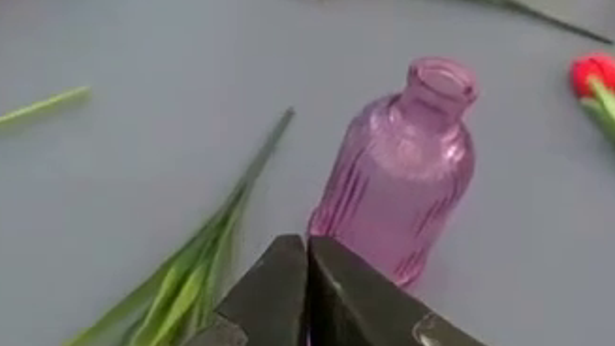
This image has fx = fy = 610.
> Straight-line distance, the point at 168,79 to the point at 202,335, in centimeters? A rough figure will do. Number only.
37
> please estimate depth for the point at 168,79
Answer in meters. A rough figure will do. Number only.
0.42
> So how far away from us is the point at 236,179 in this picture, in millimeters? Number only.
368
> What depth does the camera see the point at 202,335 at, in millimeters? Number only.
69
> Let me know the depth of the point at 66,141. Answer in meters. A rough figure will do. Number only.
0.36
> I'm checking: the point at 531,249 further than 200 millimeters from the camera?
yes
